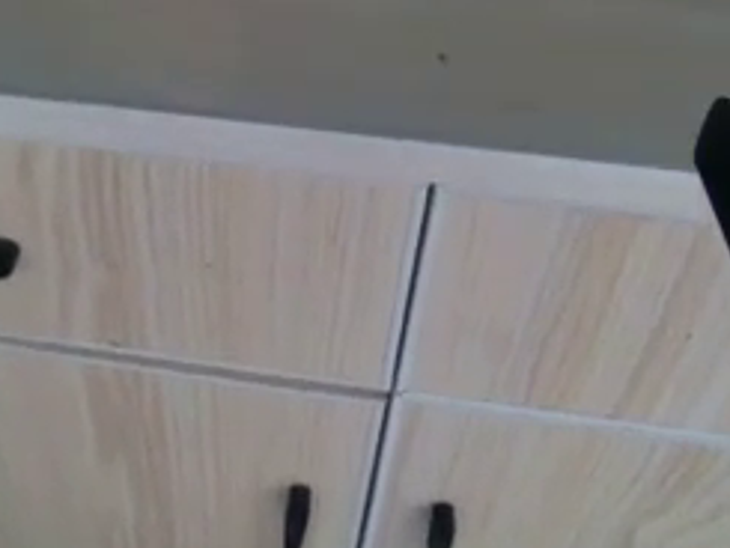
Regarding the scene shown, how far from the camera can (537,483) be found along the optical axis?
514 millimetres

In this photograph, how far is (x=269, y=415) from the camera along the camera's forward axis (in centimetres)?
47.3

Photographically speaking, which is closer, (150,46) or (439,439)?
(150,46)

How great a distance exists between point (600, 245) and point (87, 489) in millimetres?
334

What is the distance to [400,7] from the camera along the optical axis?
0.401m

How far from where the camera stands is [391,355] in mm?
427

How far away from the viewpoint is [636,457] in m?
0.489

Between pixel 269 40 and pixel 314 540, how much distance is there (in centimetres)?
31.9

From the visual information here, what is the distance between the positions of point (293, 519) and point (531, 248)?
0.242 m

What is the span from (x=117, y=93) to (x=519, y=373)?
0.209 meters

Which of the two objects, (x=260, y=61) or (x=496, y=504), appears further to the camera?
(x=496, y=504)

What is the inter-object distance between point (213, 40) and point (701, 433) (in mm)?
282

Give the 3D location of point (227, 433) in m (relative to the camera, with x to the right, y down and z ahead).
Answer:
(-0.069, 0.078, 0.489)

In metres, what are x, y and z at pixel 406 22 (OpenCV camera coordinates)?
(0.016, -0.103, 0.395)

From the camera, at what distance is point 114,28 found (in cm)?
37.3

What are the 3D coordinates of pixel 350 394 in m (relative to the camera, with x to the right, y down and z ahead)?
(-0.008, 0.054, 0.452)

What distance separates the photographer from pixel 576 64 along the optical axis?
0.388 metres

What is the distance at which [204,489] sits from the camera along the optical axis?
0.541 m

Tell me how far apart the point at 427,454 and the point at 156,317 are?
0.159 m

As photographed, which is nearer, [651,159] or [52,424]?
[651,159]

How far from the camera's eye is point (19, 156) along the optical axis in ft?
1.143
